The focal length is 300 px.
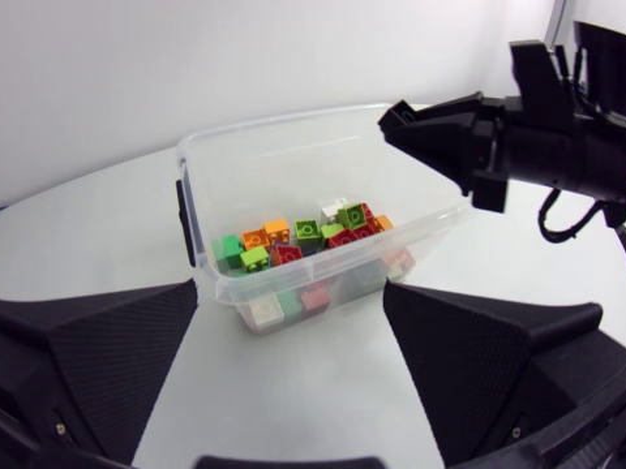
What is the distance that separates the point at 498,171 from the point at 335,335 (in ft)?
0.850

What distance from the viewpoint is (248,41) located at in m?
0.454

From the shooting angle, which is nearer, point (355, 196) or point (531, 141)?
point (531, 141)

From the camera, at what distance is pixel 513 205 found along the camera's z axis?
532 mm

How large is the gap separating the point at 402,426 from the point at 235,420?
0.185m

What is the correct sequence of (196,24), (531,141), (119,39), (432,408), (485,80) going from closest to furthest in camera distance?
1. (432,408)
2. (531,141)
3. (119,39)
4. (196,24)
5. (485,80)

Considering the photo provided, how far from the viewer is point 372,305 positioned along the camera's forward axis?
373 mm

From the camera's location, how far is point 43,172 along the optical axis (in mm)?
410

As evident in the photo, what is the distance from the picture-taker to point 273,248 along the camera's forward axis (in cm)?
37.6

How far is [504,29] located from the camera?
0.700 metres

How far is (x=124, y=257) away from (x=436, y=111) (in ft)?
1.416

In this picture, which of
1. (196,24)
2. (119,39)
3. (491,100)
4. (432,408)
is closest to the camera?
(432,408)

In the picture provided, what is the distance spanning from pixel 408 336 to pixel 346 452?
10.31 inches

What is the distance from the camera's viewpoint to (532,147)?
0.150 m

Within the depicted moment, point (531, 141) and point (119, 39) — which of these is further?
point (119, 39)

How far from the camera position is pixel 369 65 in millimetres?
624

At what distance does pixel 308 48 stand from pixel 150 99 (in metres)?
0.333

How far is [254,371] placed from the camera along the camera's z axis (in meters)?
0.304

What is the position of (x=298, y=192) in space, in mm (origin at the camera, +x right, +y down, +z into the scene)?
(-19, -55, 380)

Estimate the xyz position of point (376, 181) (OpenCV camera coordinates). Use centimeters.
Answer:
(9.3, -7.6, 42.1)

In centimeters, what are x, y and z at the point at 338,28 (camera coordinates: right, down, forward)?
(6.3, -43.1, 51.1)

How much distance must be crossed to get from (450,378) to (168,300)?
8.4 cm
